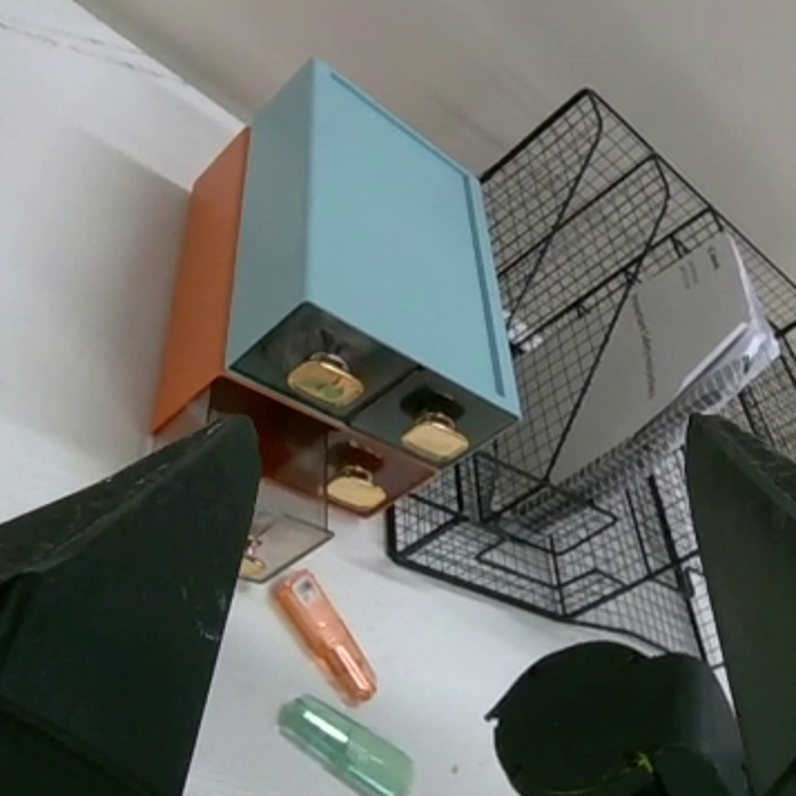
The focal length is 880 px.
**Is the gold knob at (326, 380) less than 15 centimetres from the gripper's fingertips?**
no

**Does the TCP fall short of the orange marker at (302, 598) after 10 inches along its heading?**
no

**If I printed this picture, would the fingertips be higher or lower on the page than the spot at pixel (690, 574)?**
higher

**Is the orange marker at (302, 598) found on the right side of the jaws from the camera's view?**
no

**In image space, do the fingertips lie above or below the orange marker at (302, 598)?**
above

